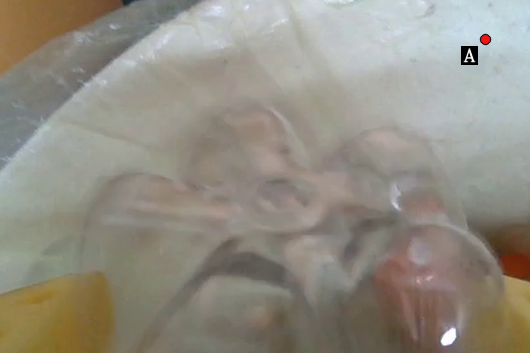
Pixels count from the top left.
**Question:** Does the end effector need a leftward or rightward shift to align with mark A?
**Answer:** right

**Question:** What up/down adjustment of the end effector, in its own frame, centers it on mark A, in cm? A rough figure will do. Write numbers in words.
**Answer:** two centimetres up

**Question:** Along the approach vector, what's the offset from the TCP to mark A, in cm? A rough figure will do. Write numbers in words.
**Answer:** nine centimetres

